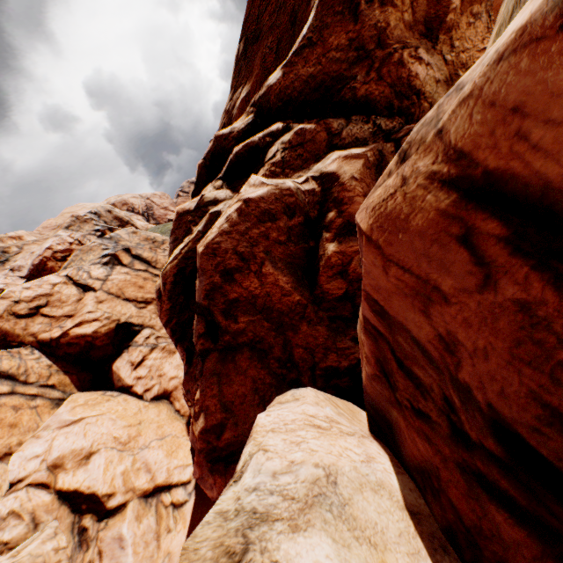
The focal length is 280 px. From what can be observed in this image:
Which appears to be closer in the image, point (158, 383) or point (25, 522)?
point (25, 522)

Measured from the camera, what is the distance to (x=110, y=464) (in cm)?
1404

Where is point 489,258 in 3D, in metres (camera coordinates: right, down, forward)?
(2.07, -0.23, 2.80)

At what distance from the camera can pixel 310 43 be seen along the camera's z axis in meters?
9.55

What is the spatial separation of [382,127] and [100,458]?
19489 millimetres

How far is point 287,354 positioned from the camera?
770 centimetres

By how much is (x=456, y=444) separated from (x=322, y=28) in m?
12.0

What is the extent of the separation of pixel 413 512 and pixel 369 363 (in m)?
2.00

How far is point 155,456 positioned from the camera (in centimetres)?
1459

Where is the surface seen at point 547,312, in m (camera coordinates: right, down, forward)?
(2.34, 0.27, 2.48)

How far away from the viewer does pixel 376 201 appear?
3777mm

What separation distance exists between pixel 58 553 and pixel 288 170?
17493 mm

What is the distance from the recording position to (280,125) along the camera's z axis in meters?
9.72

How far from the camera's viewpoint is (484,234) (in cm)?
283

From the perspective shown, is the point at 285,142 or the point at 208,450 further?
the point at 285,142

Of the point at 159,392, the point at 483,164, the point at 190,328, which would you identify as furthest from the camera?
the point at 159,392

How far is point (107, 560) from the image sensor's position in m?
11.0

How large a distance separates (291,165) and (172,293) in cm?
615

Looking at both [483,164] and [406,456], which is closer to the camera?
[483,164]

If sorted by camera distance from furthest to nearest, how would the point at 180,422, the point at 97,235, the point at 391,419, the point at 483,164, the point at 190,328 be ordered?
the point at 97,235
the point at 180,422
the point at 190,328
the point at 391,419
the point at 483,164

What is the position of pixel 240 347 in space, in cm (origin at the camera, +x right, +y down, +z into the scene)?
(-114, 185, 782)

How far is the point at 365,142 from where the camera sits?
8953 millimetres

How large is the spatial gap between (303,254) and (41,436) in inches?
744
